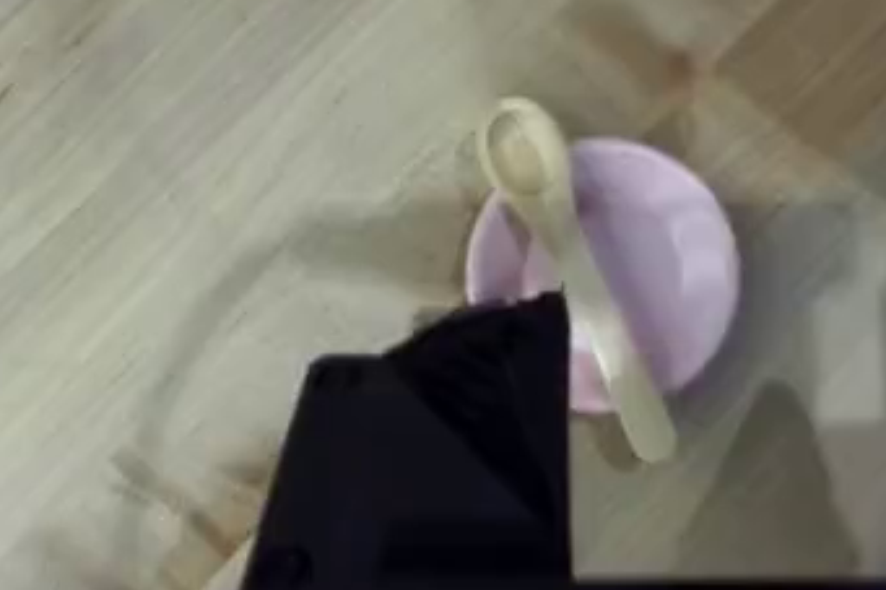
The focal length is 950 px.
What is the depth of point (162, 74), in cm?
28.6
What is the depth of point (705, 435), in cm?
28.3
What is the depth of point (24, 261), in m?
0.278
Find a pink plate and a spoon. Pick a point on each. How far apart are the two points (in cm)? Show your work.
Pink plate: pixel (650, 214), depth ≈ 28.3 cm
Spoon: pixel (518, 139), depth ≈ 27.4 cm
Gap across the image ≈ 4.5 cm
Depth gap = 28.3 − 27.4 = 0.9 cm
Total distance = √(gap across the image² + depth gap²) = √(4.5² + 0.9²) = 4.6 cm
